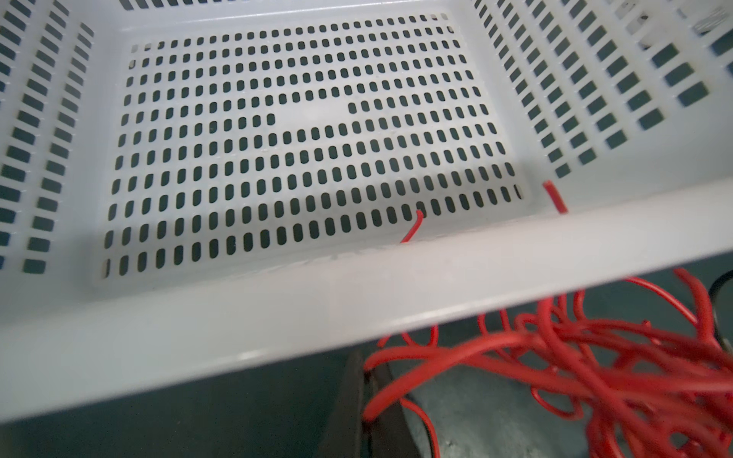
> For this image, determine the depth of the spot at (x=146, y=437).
12.1 cm.
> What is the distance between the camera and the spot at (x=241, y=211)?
15.4 cm.
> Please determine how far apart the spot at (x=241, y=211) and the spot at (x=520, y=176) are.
18.2 cm.
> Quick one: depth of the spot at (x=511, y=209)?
16.4 cm.
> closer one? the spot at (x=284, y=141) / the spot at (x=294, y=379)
The spot at (x=294, y=379).
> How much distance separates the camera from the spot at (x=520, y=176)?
17.3 cm.
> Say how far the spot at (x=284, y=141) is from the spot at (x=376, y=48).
10.6 cm.
